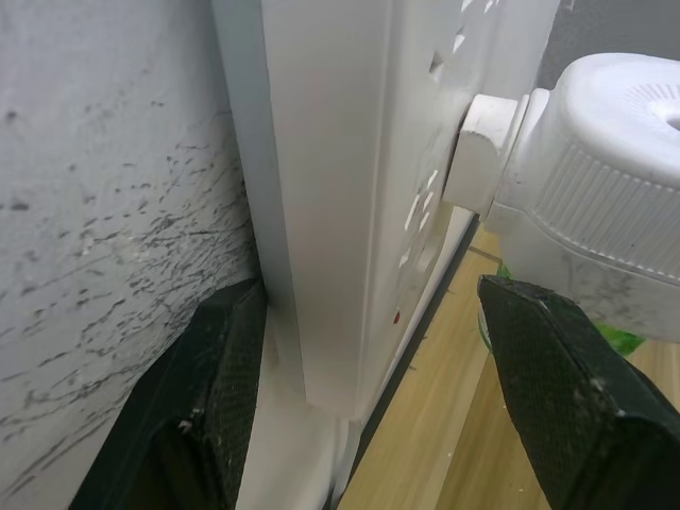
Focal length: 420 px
Determine the distance from point (328, 363) to point (561, 370). Answer in centimeters. A rough figure will do. Answer in a sentence.
I'd say 5 cm.

I want to know how far point (564, 441) is from the camera. Answer in centimeters. A rough figure will do. Answer in a sentence.
I'd say 6 cm.

Need depth of point (130, 43) from the camera. Answer in centimeters. A rough figure will do. Tell me briefly.
Estimated at 5 cm.

What is the Euclidean distance between point (564, 441) and point (157, 201)? Answer in centimeters. A rough figure will do. Tell me briefly.
Best guess: 7 cm.

How far from the camera would you say point (468, 18) is? Answer in centimeters. A rough figure will do. Tell me briefly.
8 cm.

How far is point (328, 363) from where the picture was taken? Answer in centimeters. A rough figure will do. Tell me briefly.
10 cm from the camera.

